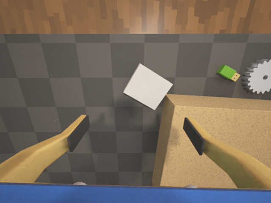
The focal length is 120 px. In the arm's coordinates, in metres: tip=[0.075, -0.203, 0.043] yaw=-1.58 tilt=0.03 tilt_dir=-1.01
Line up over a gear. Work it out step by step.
Gear: at (258, 77)
Going straight down, the gripper lands at: (135, 93)
Error right in the picture: about 0.196 m
Error up in the picture: about 0.027 m
Picture right, in the arm's axes = (cos(yaw), sin(yaw)) = (cos(-1.58), sin(-1.58)) = (-0.009, -1.000)
Picture up, in the arm's axes = (-sin(yaw), cos(yaw)) = (1.000, -0.009)
Move = error right * picture right + error up * picture up = 0.196 * (-0.009, -1.000) + 0.027 * (1.000, -0.009) = (0.025, -0.196) m
Target = tip + move = (0.075, -0.203) + (0.025, -0.196) = (0.100, -0.399) m
Length of the move = sqrt(0.025^2 + (-0.196)^2) = 0.198 m
Lined up already (within 0.02 m)? 0.198 >= 0.02, so no
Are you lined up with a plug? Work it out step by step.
Plug: at (228, 72)
Going straight down, the gripper lands at: (135, 93)
Error right in the picture: about 0.148 m
Error up in the picture: about 0.032 m
Picture right, in the arm's axes = (cos(yaw), sin(yaw)) = (cos(-1.58), sin(-1.58)) = (-0.009, -1.000)
Picture up, in the arm's axes = (-sin(yaw), cos(yaw)) = (1.000, -0.009)
Move = error right * picture right + error up * picture up = 0.148 * (-0.009, -1.000) + 0.032 * (1.000, -0.009) = (0.031, -0.148) m
Target = tip + move = (0.075, -0.203) + (0.031, -0.148) = (0.106, -0.351) m
Length of the move = sqrt(0.031^2 + (-0.148)^2) = 0.151 m
Lined up (within 0.02 m)? 0.151 >= 0.02, so no
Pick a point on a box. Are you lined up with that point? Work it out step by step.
Box: at (222, 124)
Going straight down, the gripper lands at: (135, 93)
Error right in the picture: about 0.124 m
Error up in the picture: about -0.035 m
Picture right, in the arm's axes = (cos(yaw), sin(yaw)) = (cos(-1.58), sin(-1.58)) = (-0.009, -1.000)
Picture up, in the arm's axes = (-sin(yaw), cos(yaw)) = (1.000, -0.009)
Move = error right * picture right + error up * picture up = 0.124 * (-0.009, -1.000) + (-0.035) * (1.000, -0.009) = (-0.036, -0.124) m
Target = tip + move = (0.075, -0.203) + (-0.036, -0.124) = (0.039, -0.327) m
Length of the move = sqrt((-0.036)^2 + (-0.124)^2) = 0.129 m
Lined up (within 0.02 m)? 0.129 >= 0.02, so no
